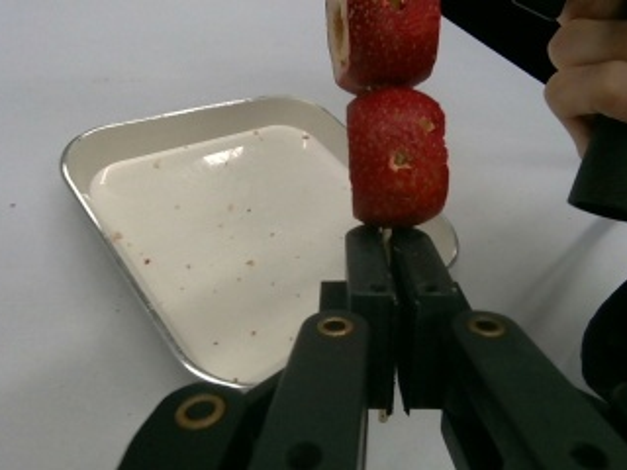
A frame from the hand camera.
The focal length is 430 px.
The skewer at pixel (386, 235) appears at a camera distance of 4.0 in.
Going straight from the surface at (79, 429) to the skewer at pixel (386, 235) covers 4.6 in.
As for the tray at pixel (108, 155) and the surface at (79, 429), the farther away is the tray at pixel (108, 155).
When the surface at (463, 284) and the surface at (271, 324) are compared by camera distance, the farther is the surface at (463, 284).
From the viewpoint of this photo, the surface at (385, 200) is 3.6 in away.
